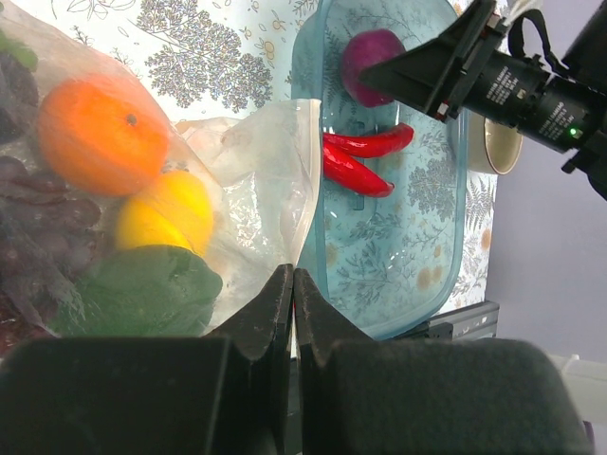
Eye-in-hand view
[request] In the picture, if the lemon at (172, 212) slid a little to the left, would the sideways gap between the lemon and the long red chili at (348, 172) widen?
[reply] yes
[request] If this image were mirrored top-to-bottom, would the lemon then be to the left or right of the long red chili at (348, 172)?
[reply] left
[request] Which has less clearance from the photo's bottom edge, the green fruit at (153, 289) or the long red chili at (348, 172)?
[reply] the green fruit
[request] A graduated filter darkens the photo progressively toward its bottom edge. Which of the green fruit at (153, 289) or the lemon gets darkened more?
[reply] the green fruit
